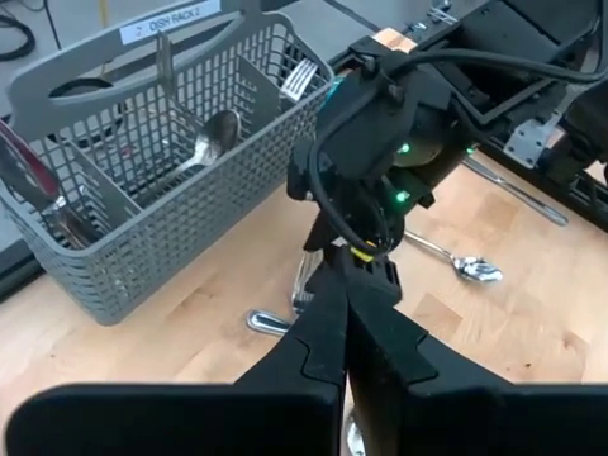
<question>Depth estimate for the fork at <300, 79>, please. A rough figure will do.</question>
<answer>Roughly 410 millimetres.</answer>
<question>Tell me: the spoon at <208, 138> or pixel <512, 194>, which is nearer the camera?</question>
<answer>The spoon at <208, 138>.</answer>
<question>Give the depth of pixel <343, 96> relative to the camera. A rough figure will do.</question>
<answer>Roughly 256 millimetres.</answer>
<question>Find the distance between pixel <180, 367> and the camera. A rough figure will do.</question>
<answer>Roughly 359 millimetres.</answer>
<question>what is distance of pixel <91, 278> to the camera
A rough figure will do.</question>
<answer>Roughly 290 millimetres.</answer>
<question>Do you think pixel <417, 177> or pixel <413, 351> is closer to the camera?</question>
<answer>Pixel <413, 351>.</answer>
<question>Quick one: depth of pixel <535, 219>? A rough figure will do.</question>
<answer>Roughly 564 millimetres.</answer>
<question>Can you measure the fork at <300, 79> to the spoon at <208, 138>? A rough figure will do.</question>
<answer>Roughly 122 millimetres.</answer>
